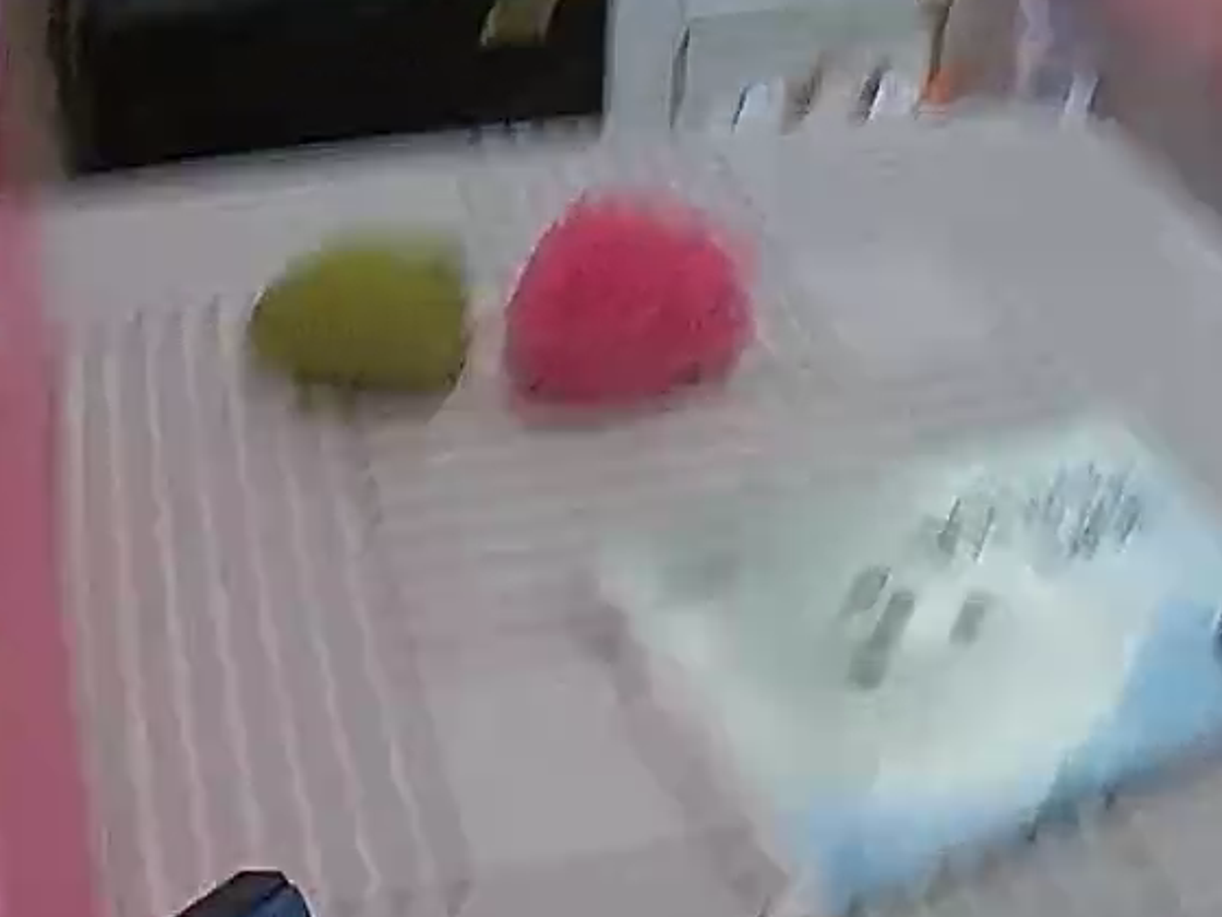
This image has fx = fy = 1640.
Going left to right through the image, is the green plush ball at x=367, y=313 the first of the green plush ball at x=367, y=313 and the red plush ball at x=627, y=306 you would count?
Yes.
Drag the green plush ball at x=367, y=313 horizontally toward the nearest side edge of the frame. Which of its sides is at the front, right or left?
Left.
